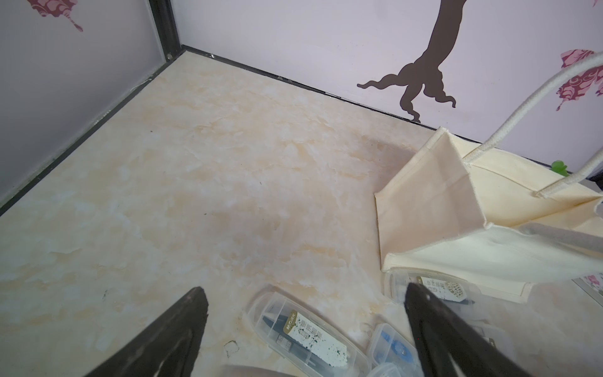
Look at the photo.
fingertip advance needed to reach the canvas bag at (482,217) (centimeters): 9.0
the canvas bag left-right relation to gripper: right
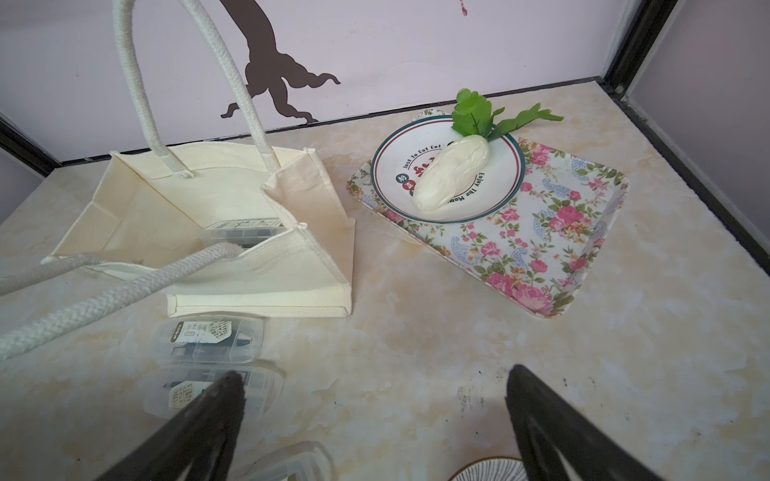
fingertip advance needed to reach the plate at (413,146) (centimeters): 36.7
the floral tray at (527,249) left-right relation to gripper: right
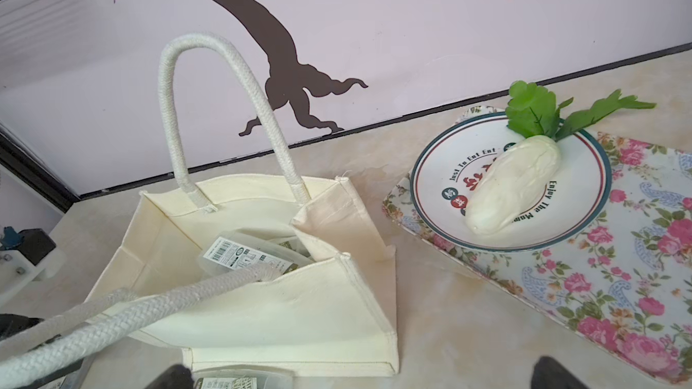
fingertip advance needed to reach the white radish (centimeters): 23.5
the floral tray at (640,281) left-right relation to gripper: right
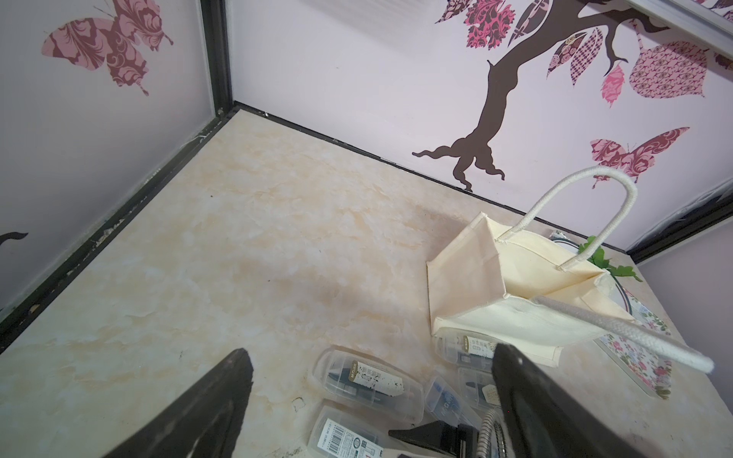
fingertip advance needed to reach the canvas bag at (525,258) (centimeters): 29.0
the canvas bag at (525,258) left-right relation to gripper: right
